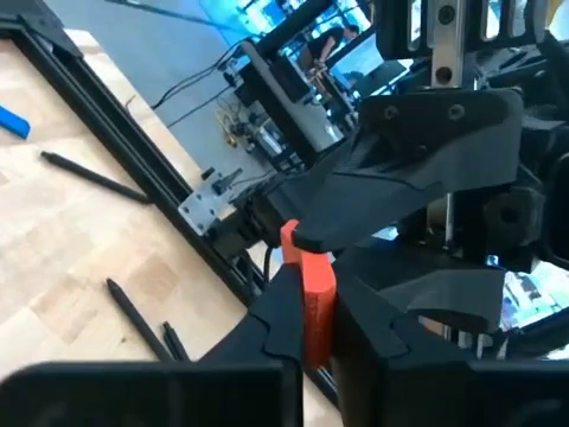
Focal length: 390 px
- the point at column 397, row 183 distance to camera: 122 mm
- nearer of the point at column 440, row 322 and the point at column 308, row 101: the point at column 440, row 322
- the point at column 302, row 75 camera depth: 963 mm
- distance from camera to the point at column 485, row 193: 153 mm
